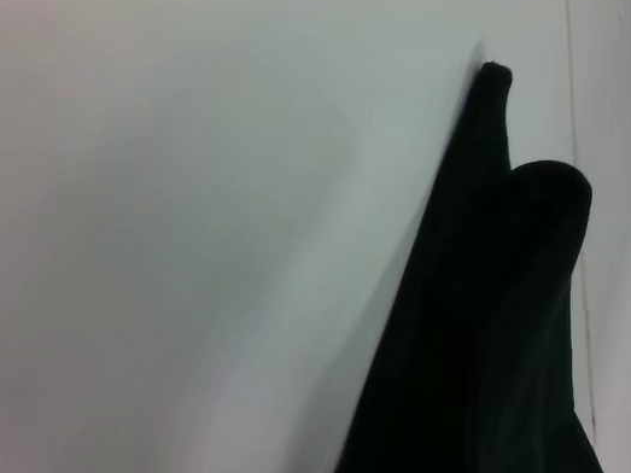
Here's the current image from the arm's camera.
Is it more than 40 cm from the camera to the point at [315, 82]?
no
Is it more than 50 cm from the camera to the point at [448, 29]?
no
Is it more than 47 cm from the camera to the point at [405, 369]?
no
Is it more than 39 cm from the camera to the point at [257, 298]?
no
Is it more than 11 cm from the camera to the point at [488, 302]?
yes
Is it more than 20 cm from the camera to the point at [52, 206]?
no
